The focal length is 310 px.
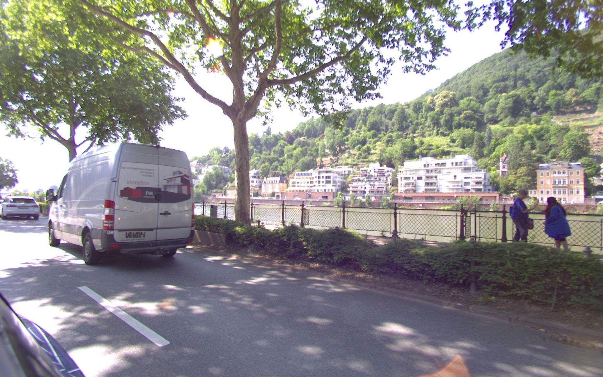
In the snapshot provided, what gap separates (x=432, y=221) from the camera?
10837 millimetres

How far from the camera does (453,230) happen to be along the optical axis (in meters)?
10.4

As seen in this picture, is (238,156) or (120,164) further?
(238,156)

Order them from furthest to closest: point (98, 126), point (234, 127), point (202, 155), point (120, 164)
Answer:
1. point (98, 126)
2. point (234, 127)
3. point (202, 155)
4. point (120, 164)

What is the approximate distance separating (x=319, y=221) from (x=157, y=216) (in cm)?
887

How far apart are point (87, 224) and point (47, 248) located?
13.4ft

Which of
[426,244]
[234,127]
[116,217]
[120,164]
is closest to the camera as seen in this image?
[116,217]

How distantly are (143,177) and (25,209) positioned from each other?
1944 centimetres

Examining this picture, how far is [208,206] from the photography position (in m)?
6.86

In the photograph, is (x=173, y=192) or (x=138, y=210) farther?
(x=173, y=192)

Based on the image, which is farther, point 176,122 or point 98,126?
point 176,122

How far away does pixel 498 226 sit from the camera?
33.2 feet

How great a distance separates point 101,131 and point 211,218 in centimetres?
2498

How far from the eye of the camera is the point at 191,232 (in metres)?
6.47

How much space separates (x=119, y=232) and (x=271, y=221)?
11213mm

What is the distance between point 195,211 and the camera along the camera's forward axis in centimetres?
657

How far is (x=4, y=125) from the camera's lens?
102ft

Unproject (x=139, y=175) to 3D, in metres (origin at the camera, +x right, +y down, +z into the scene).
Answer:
(-2.91, -0.21, 5.80)

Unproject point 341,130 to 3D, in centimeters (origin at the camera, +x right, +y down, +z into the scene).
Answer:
(272, -334, 1903)

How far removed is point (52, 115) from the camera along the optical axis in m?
28.5

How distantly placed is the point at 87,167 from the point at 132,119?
68.1 feet

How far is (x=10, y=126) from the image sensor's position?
2909 cm

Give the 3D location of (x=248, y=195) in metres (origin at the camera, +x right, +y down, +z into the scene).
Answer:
(-1.91, 0.31, 12.31)
